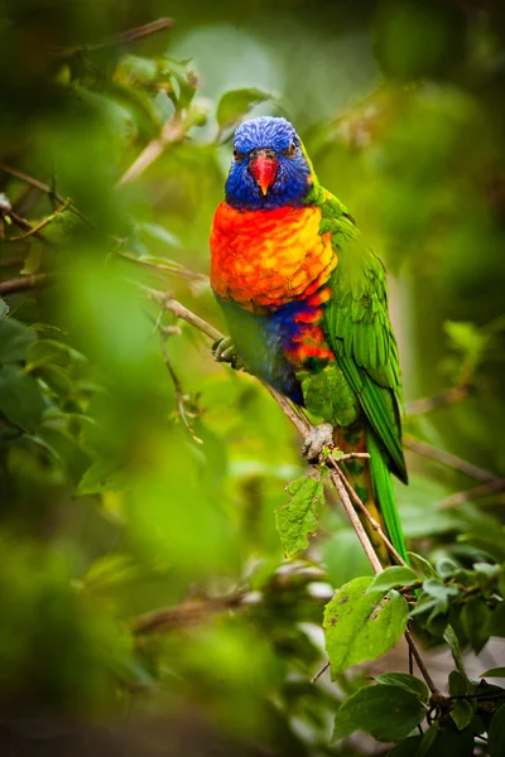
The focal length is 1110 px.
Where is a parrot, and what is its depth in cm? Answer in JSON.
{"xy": [312, 313], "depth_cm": 67.3}
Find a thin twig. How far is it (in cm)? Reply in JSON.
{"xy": [303, 430], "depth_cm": 61.3}
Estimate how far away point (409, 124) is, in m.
0.91
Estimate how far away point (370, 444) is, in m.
0.71
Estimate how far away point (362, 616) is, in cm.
50.4
